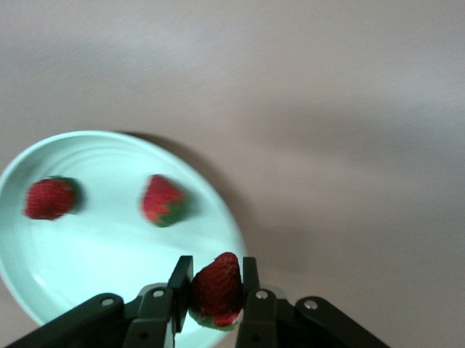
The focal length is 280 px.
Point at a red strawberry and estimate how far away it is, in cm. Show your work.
Location: (51, 197)
Edges: (49, 219), (51, 178)
Size in the image = sqrt((51 - 49)^2 + (219 - 178)^2) = 41 px
Physical size ≈ 3.0 cm
Depth = focal length * physical size / size in the image = 280 * 3.0 / 41 = 20.5 cm
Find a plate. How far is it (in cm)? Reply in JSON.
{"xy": [99, 249], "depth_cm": 23.2}
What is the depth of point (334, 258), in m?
0.210
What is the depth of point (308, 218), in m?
0.204
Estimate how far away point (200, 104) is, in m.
0.190
